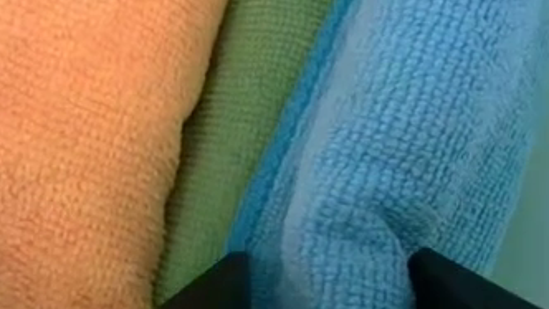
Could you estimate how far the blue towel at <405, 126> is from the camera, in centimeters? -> 10.1
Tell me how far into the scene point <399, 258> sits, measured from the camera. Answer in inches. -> 3.9
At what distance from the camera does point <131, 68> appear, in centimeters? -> 11.4
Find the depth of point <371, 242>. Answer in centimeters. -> 9.7
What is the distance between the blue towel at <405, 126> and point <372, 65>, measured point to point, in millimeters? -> 14
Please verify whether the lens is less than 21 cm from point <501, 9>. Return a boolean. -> True
